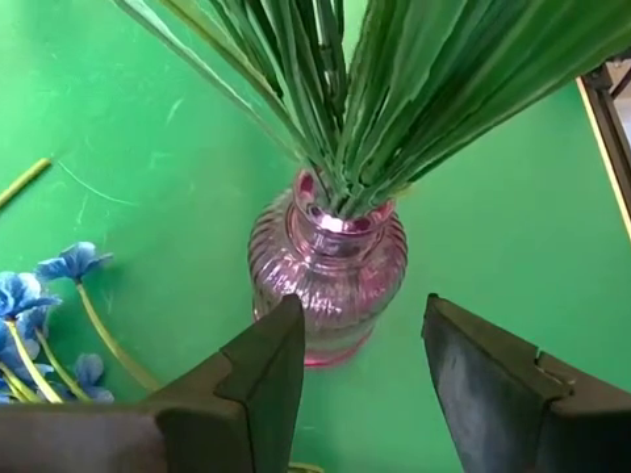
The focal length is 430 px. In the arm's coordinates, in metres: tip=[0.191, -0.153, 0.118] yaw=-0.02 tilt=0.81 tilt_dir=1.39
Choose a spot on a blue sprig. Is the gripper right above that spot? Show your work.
Blue sprig: pixel (11, 322)
Going straight down, the gripper lands at: (311, 380)
Gap right in the picture ≈ -0.127 m
Gap up in the picture ≈ 0.015 m
Picture right, in the arm's axes = (cos(yaw), sin(yaw)) = (cos(-0.02), sin(-0.02)) = (1.000, -0.020)
Picture up, in the arm's axes = (-sin(yaw), cos(yaw)) = (0.020, 1.000)
Move = gap right × picture right + gap up × picture up = -0.127 × (1.000, -0.020) + 0.015 × (0.020, 1.000) = (-0.127, 0.018) m
Target = tip + move = (0.191, -0.153) + (-0.127, 0.018) = (0.064, -0.135) m
Distance to move = √((-0.127)² + 0.018²) = 0.128 m
Lined up (within 0.02 m)? 0.128 ≥ 0.02, so no
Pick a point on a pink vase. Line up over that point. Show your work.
Pink vase: pixel (327, 268)
Going straight down, the gripper lands at: (311, 380)
Gap right in the picture ≈ -0.006 m (measured in the arm's xy plane; from this camera angle, the point appears right of the landing spot)
Gap up in the picture ≈ 0.021 m
Picture right, in the arm's axes = (cos(yaw), sin(yaw)) = (cos(-0.02), sin(-0.02)) = (1.000, -0.020)
Picture up, in the arm's axes = (-sin(yaw), cos(yaw)) = (0.020, 1.000)
Move = gap right × picture right + gap up × picture up = -0.006 × (1.000, -0.020) + 0.021 × (0.020, 1.000) = (-0.006, 0.021) m
Target = tip + move = (0.191, -0.153) + (-0.006, 0.021) = (0.185, -0.132) m
Distance to move = √((-0.006)² + 0.021²) = 0.022 m
Lined up before moving (within 0.02 m)? 0.022 ≥ 0.02, so no
